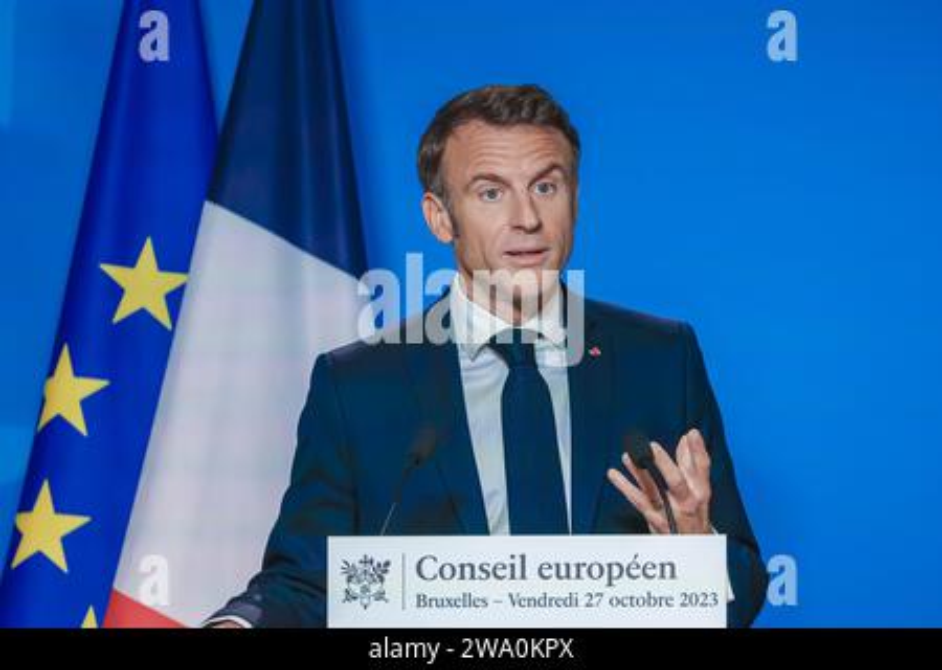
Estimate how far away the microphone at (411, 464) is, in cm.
643.4
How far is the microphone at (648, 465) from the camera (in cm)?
655.1
